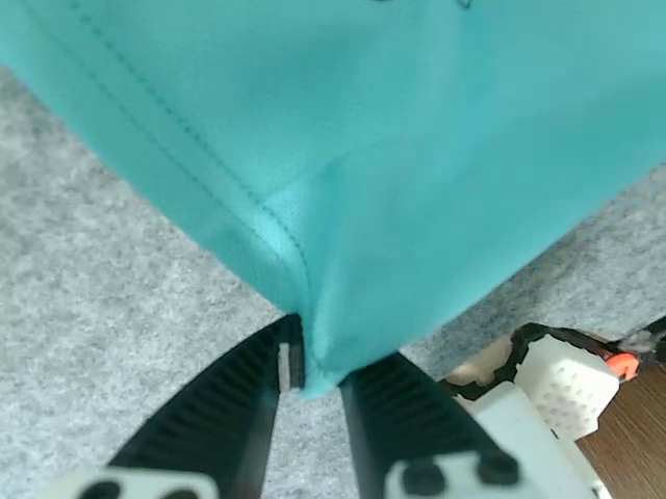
Q1. Now determine: the spot at pixel [462, 417] or the spot at pixel [114, 414], which is farther from the camera? Tell me briefly.
A1. the spot at pixel [114, 414]

Q2. Estimate the camera's range to the spot at pixel [592, 268]. I need it in centimeters. Tell me briefly.
A2. Approximately 19.8 centimeters.

Q3. Of the spot at pixel [195, 279] and the spot at pixel [161, 169], which lies nearer to the camera? Tell me briefly.
A3. It looks like the spot at pixel [161, 169] is nearer.

